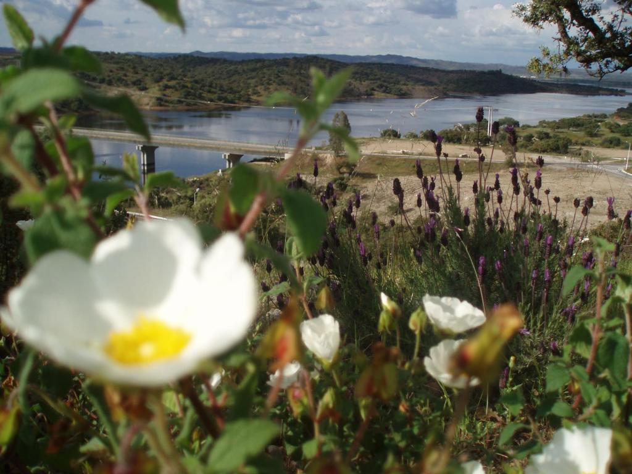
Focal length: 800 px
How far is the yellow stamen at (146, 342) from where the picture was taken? The camera is 0.134 meters from the yellow stamen at (146, 342).
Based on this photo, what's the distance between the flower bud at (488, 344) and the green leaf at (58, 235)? Best guess: 0.076 meters.
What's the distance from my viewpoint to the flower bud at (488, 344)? Somewhere near 0.132 meters.
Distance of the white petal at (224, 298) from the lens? I'd estimate 0.131 meters.
